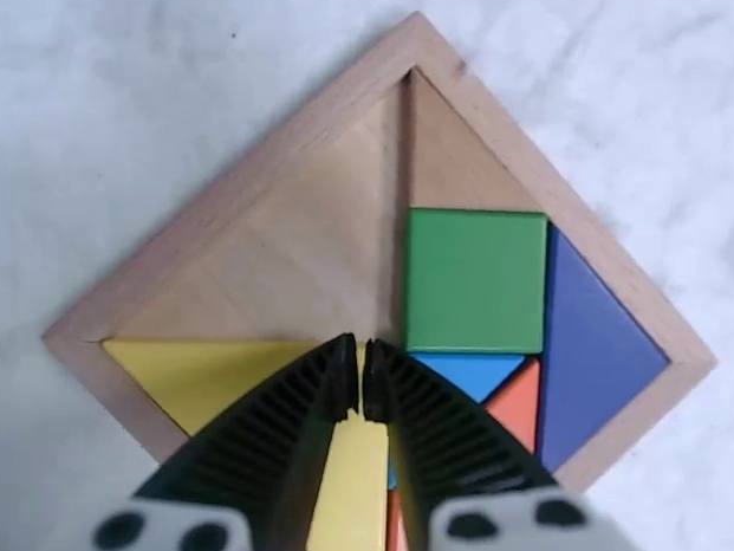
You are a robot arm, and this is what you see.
Tell me the distance from the viewpoint to the square wooden tray located at (234,181). [centimetres] Roughly is fine.
Looks like 13 centimetres.

What's the distance to the spot at (329,496) from the camera position, in centimetres? Roughly is fine.
Approximately 13 centimetres.

Between the spot at (14,485) and the spot at (251,466), what's closest to the camera?
I'd say the spot at (251,466).

How far off is the spot at (189,50) from whoever took this picture, in centimetres? Roughly is fine.
It's 13 centimetres away.

How far off is the spot at (46,86) from whoever took this picture, in centimetres? Roughly is fine.
About 13 centimetres.

What's the depth of the spot at (363,438) in this frame, in centimetres? Roughly is fine.
The depth is 13 centimetres.

